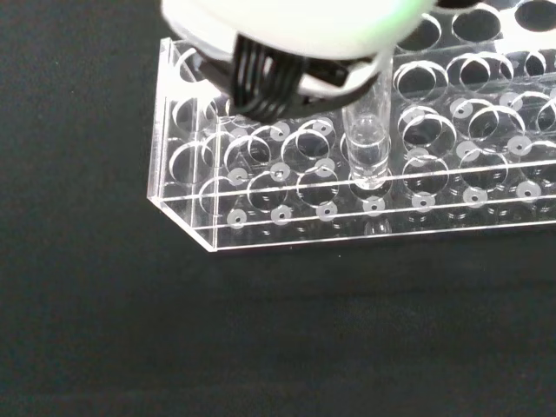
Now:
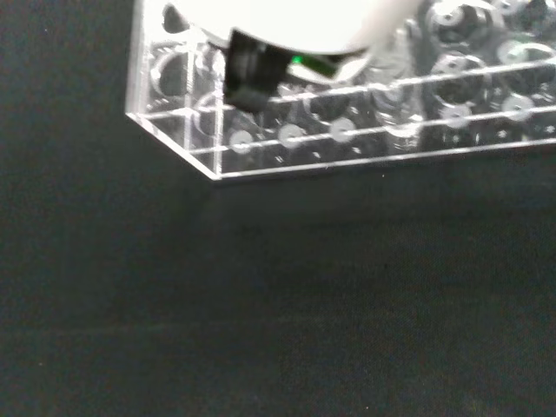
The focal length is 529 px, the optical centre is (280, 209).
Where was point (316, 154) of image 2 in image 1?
[302, 229]
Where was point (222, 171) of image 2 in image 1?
[219, 245]
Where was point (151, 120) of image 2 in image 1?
[166, 202]
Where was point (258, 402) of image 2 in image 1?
out of view
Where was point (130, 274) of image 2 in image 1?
[130, 338]
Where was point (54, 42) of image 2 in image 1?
[68, 125]
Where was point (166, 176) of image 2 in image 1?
[167, 248]
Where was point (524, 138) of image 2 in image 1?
[480, 222]
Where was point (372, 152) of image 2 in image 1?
[351, 231]
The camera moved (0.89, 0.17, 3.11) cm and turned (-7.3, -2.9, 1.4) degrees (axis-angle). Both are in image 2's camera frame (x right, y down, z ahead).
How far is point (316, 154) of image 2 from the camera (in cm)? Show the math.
Same point in image 1: (302, 229)
Lens distortion: small
Corrected for the turn = (302, 229) rotated by (7.3, 2.9, -1.4) degrees = (329, 161)
Disparity in x = 329 - 316 = 13 px
Pixels from centre = 329 - 280 = 49 px
Depth = (focal length * move right - pixels from centre * move ahead) / disparity = (529 * 0.89 - 49 * 3.11) / 13 = (470.81 - 152.39) / 13 = 318.42 / 13 = 24.5 cm
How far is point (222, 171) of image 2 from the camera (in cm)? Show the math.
Same point in image 1: (219, 245)
Lens distortion: small
Corrected for the turn = (219, 245) rotated by (7.3, 2.9, -1.4) degrees = (246, 179)
Disparity in x = 246 - 222 = 24 px
Pixels from centre = 246 - 280 = -34 px
Depth = (focal length * move right - pixels from centre * move ahead) / disparity = (529 * 0.89 - (-34) * 3.11) / 24 = (470.81 - (-105.74)) / 24 = 576.55 / 24 = 24.0 cm
